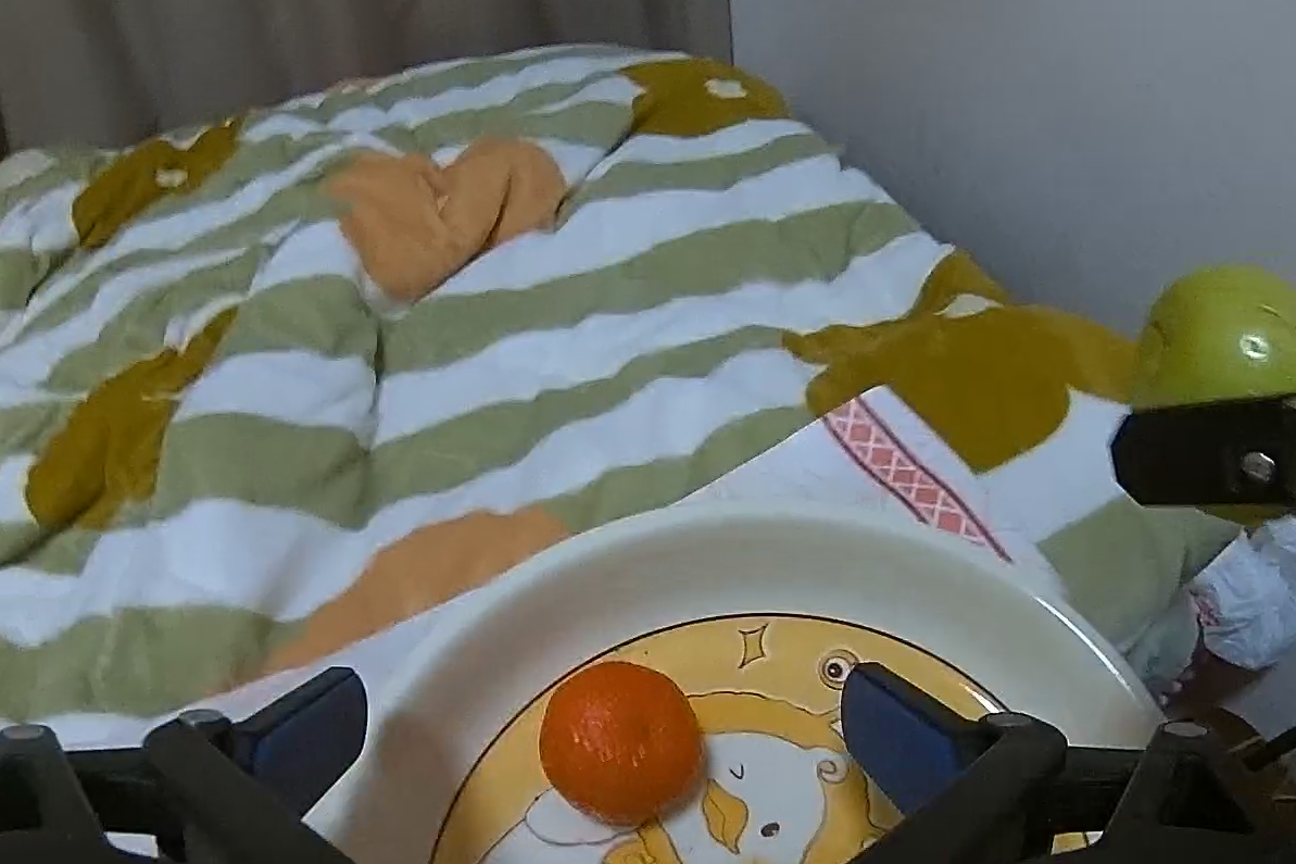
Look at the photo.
(1) need width of the mandarin
Measure in metres.
Solution: Somewhere near 0.036 m.
(2) Which is farther away in this picture, the green apple or the rumpled striped quilt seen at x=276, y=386?
Solution: I think the rumpled striped quilt.
(3) which one closer to camera, the cartoon-printed plate or the mandarin?
Solution: The mandarin is closest.
